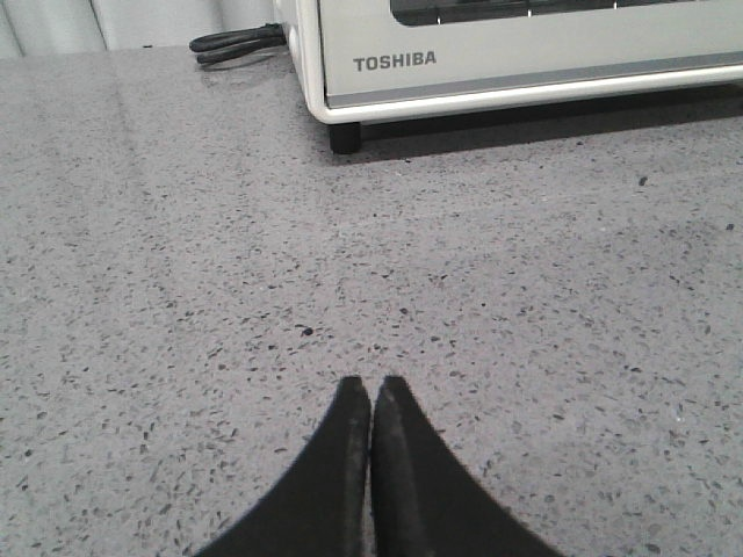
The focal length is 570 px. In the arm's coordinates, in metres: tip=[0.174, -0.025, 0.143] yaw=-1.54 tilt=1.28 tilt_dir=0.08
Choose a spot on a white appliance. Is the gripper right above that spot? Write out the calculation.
White appliance: pixel (375, 60)
Spot straight below the gripper: (393, 524)
Gap right in the picture ~ 0.003 m
Gap up in the picture ~ 0.209 m
Picture right, in the arm's axes = (cos(yaw), sin(yaw)) = (cos(-1.54), sin(-1.54)) = (0.031, -1.000)
Picture up, in the arm's axes = (-sin(yaw), cos(yaw)) = (1.000, 0.031)
Move = gap right * picture right + gap up * picture up = 0.003 * (0.031, -1.000) + 0.209 * (1.000, 0.031) = (0.209, 0.003) m
Goal = tip + move = (0.174, -0.025) + (0.209, 0.003) = (0.383, -0.022) m
Distance to move = sqrt(0.209**2 + 0.003**2) = 0.209 m
Lined up (within 0.02 m)? 0.209 >= 0.02, so no
